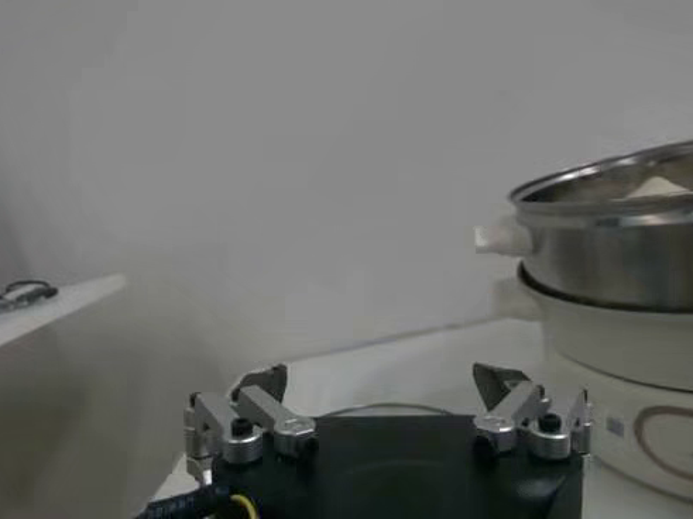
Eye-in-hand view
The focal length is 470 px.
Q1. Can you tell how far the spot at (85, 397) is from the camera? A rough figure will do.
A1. The spot at (85, 397) has a depth from the camera of 83 cm.

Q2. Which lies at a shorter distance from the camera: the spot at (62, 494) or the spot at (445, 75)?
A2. Of the spot at (445, 75) and the spot at (62, 494), the one nearer the lens is the spot at (445, 75).

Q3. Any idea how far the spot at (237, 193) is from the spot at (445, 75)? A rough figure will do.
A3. A string stretched from the spot at (237, 193) to the spot at (445, 75) would measure 35 cm.

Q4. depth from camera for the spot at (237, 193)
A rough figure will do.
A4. The distance between the lens and the spot at (237, 193) is 72 cm.

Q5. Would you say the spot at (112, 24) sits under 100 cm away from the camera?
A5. yes

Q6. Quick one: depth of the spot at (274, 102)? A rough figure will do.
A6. The image puts the spot at (274, 102) at a depth of 69 cm.

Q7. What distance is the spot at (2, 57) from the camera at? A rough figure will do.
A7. Seen from the camera, the spot at (2, 57) lies at a depth of 72 cm.

